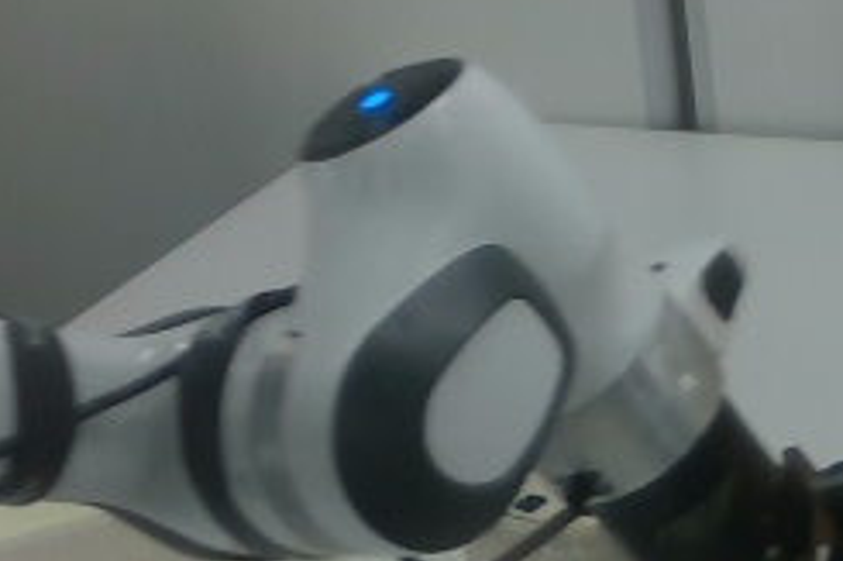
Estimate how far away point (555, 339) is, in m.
0.75
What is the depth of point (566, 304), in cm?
77.0
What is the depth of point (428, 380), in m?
0.71
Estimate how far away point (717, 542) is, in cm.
85.1
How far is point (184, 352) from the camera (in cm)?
77.6
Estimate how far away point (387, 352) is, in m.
0.71
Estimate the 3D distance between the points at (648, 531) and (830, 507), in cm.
9.8
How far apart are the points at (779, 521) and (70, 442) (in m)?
0.30
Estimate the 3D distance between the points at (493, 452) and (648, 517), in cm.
12.7
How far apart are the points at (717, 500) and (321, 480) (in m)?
0.19
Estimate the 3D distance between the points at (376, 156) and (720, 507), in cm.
20.9
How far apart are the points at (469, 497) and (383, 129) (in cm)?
13.2
